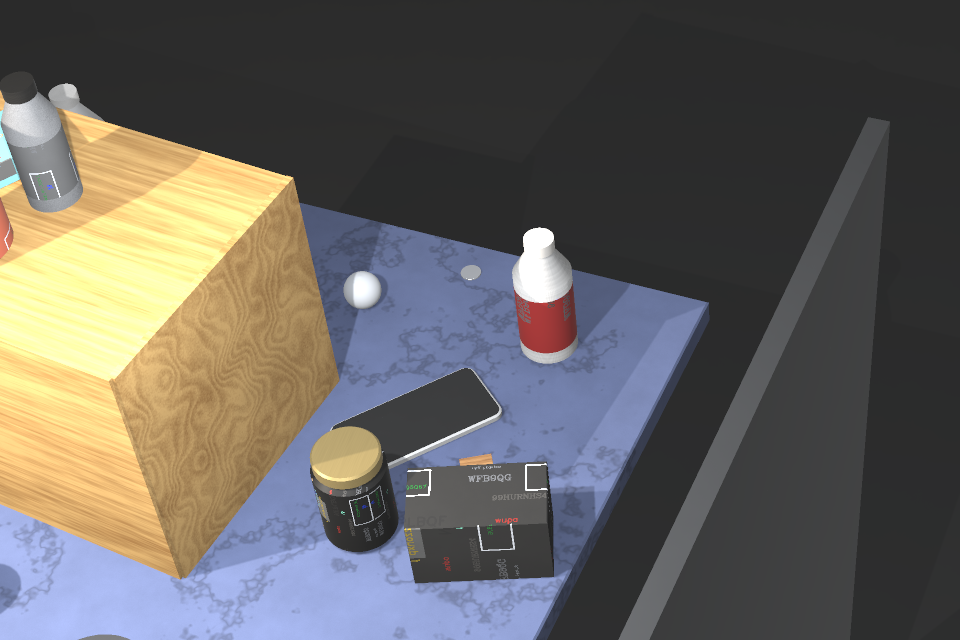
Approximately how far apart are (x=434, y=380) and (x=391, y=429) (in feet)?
0.248

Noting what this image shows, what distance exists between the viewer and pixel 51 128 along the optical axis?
158.9 centimetres

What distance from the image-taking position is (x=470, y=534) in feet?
5.225

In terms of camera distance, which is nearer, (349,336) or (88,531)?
(88,531)

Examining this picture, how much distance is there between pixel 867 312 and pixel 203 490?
2.148 ft

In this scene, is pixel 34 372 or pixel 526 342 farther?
pixel 526 342

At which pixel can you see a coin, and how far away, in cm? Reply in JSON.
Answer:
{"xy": [470, 272], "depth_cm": 192.6}

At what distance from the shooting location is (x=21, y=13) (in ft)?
11.820

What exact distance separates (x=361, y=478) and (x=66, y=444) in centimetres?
26.3

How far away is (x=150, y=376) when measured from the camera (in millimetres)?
1530

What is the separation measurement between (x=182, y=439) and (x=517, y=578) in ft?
1.070

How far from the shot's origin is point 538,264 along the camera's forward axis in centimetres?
174.5

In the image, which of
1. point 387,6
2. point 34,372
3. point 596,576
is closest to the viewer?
point 34,372

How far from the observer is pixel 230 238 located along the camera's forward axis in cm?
159.4

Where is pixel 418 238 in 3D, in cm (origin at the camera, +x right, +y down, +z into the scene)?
(-6.7, -8.9, 197.5)

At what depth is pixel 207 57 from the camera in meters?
3.435

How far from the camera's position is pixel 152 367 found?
1.529m

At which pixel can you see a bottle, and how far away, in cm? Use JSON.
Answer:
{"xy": [544, 299], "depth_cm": 175.9}

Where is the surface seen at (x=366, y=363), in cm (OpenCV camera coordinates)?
(-11.6, 4.5, 184.9)
